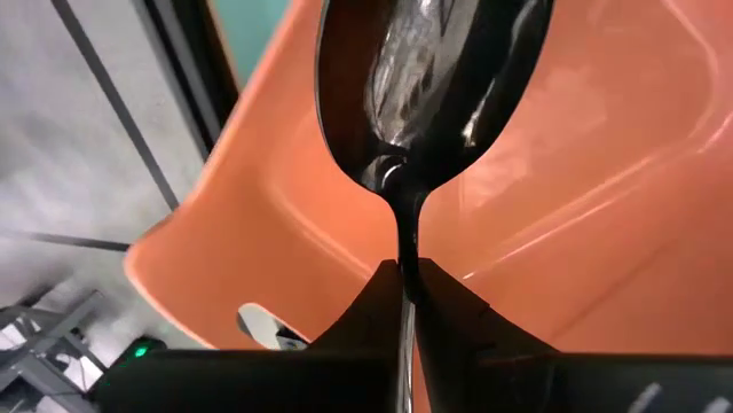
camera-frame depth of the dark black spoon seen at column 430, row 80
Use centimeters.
8.1 cm.
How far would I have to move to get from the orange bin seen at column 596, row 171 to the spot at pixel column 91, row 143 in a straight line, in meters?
1.825 m.
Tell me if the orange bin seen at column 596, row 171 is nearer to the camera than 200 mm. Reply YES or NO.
YES.
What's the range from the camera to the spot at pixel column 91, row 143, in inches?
58.3 in.
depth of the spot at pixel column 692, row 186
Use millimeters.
128 mm.
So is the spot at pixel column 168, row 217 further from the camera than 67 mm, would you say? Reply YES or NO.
YES.
